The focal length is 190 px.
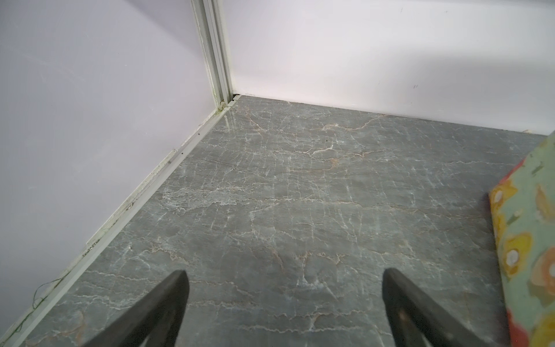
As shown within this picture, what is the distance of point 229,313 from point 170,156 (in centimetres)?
28.8

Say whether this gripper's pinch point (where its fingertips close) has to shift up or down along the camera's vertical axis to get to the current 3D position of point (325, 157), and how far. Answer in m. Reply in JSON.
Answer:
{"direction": "up", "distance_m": 0.070}

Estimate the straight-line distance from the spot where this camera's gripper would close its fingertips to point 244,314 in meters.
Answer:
0.099

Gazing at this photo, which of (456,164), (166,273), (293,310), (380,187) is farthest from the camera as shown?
(456,164)

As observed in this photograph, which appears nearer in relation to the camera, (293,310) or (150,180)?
(293,310)

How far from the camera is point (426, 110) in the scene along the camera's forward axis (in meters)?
0.380

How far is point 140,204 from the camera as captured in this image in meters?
0.242

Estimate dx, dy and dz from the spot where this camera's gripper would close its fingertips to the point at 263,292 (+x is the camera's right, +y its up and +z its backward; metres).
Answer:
(-0.015, -0.051, -0.081)

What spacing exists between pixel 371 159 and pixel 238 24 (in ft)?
1.135

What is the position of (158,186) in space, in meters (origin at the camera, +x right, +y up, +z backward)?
(-0.165, -0.020, -0.262)

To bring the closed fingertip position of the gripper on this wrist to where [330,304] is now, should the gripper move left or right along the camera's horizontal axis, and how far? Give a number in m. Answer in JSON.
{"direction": "right", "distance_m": 0.044}

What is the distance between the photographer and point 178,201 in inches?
9.62

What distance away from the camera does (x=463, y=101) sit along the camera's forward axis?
0.360 m

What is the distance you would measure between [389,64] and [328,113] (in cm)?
13.3

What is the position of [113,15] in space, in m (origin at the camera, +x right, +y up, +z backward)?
(-0.207, 0.179, -0.239)

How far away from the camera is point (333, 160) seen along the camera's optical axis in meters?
0.291

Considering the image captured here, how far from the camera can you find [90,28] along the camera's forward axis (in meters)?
0.220

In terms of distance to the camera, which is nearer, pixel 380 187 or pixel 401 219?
pixel 401 219

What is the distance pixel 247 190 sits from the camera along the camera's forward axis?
10.06 inches

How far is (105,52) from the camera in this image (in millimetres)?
238

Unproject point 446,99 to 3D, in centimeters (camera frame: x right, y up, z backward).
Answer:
(30.9, 12.5, -36.5)

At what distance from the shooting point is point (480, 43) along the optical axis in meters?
0.308

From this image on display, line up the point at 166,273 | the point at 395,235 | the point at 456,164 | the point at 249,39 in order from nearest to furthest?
the point at 166,273, the point at 395,235, the point at 456,164, the point at 249,39

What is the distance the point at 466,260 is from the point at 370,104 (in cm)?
29.6

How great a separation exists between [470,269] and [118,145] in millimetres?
435

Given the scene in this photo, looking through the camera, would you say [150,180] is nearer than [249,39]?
Yes

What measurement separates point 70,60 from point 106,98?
0.150 feet
